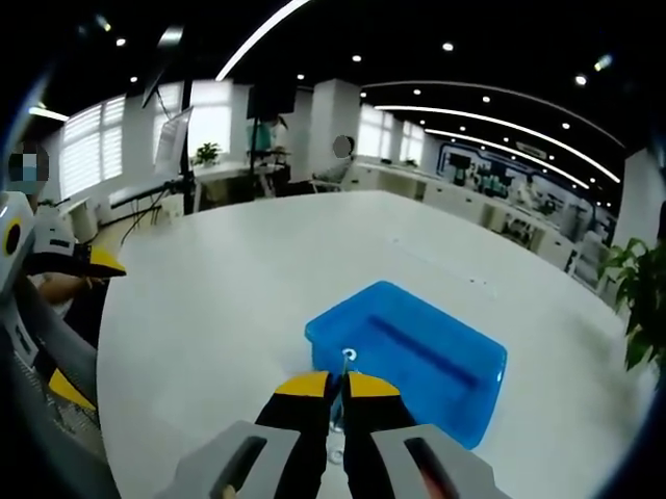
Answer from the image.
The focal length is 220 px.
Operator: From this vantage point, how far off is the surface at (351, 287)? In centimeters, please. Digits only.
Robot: 32.4
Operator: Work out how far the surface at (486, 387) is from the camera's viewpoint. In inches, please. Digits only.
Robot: 5.7
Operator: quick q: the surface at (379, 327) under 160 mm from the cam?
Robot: no
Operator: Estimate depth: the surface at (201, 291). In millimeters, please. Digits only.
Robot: 273
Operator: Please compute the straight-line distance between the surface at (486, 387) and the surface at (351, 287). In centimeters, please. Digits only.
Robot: 22.8
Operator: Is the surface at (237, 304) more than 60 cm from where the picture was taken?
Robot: no
